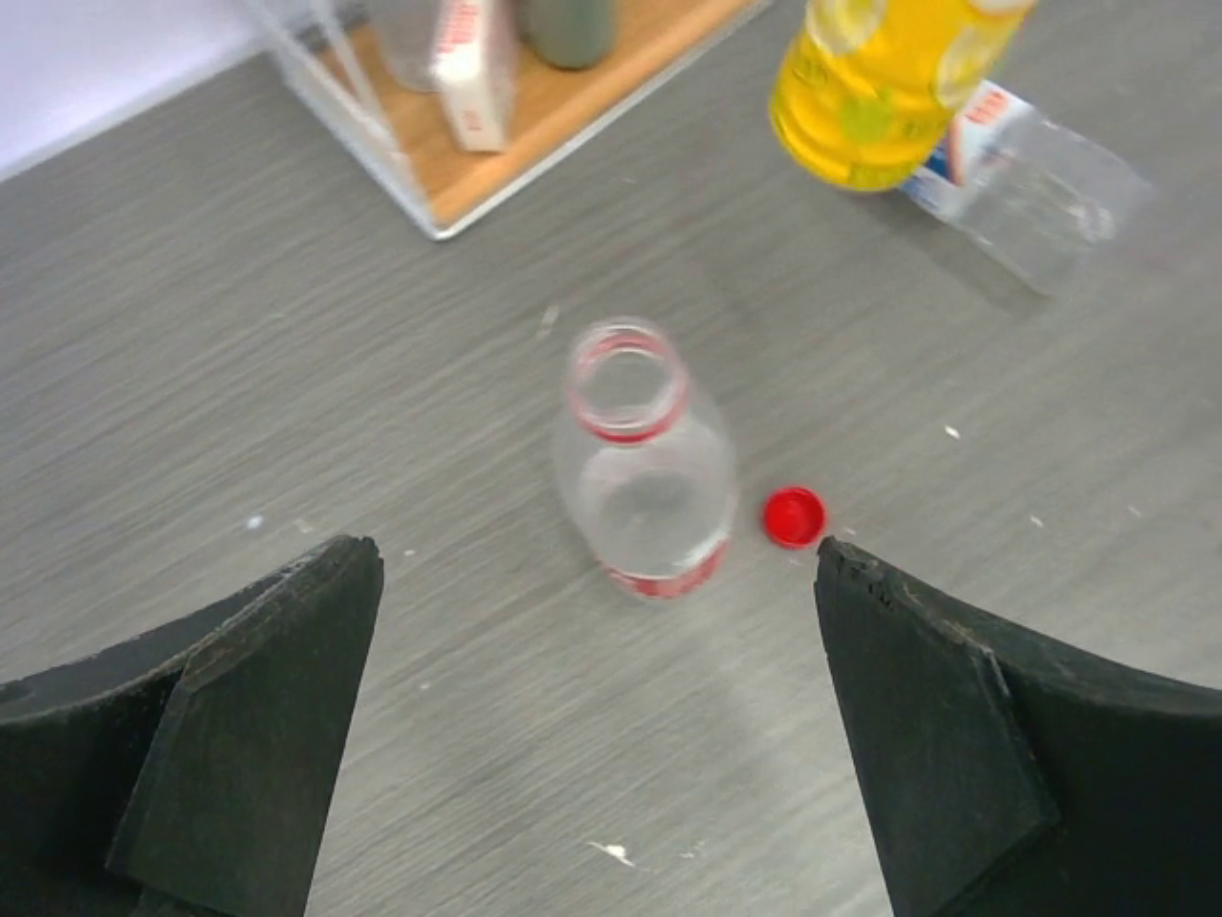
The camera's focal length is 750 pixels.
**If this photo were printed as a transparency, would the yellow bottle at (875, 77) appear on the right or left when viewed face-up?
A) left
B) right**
B)

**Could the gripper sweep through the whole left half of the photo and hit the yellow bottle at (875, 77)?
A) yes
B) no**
B)

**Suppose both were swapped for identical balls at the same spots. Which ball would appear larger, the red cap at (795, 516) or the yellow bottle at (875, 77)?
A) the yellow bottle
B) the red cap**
A)

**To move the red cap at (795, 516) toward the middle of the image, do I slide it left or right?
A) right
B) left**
B)

